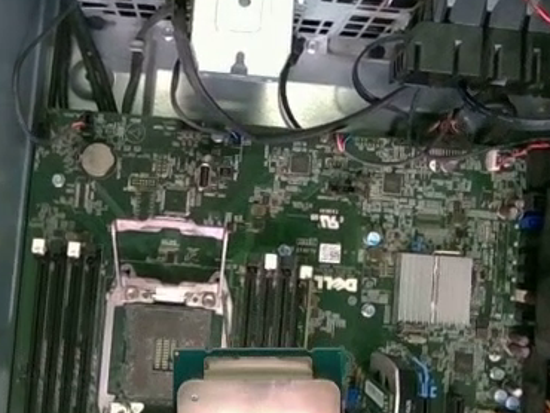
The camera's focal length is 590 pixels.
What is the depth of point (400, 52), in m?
0.304
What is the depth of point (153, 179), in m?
0.360
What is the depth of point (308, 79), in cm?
38.1
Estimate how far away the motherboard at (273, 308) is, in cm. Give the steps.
Real size ~ 30.2 cm
Opposite edges: (19, 302), (514, 315)
Size in the image = sqrt((514 - 19)**2 + (315 - 302)**2) = 495 px
Depth = focal length * real size / size in the image = 590 * 30.2 / 495 = 36.0 cm
